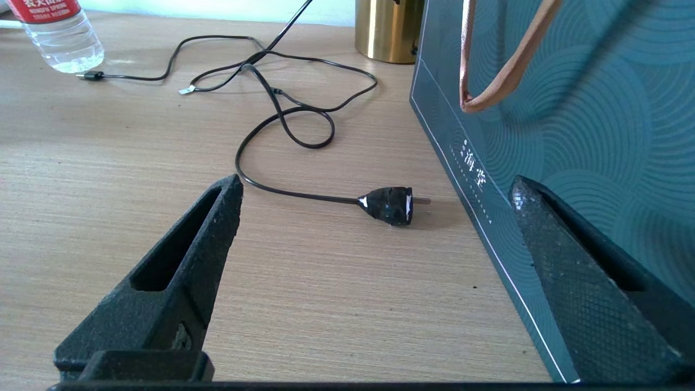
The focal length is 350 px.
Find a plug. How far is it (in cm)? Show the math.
Pixel: (387, 202)
Endpoints: (393, 187), (393, 225)
Size in pixels = 225 - 187 = 38 px
Physical size: about 3.2 cm
Depth = focal length * physical size / size in pixels = 350 * 3.2 / 38 = 29.5 cm
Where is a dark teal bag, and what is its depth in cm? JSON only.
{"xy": [589, 129], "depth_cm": 16.2}
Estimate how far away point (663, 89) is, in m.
0.128
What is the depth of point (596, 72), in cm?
15.5
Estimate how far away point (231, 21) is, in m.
0.573
